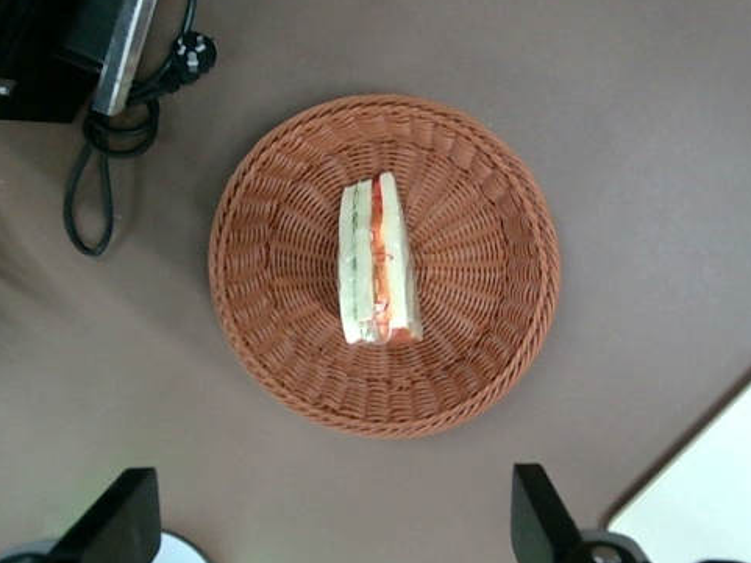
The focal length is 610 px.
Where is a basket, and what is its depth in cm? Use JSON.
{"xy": [486, 251], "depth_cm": 53.6}
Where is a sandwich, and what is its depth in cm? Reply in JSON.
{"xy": [378, 261], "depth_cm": 46.6}
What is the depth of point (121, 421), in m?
0.610
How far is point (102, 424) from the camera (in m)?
0.613
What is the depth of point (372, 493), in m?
0.608
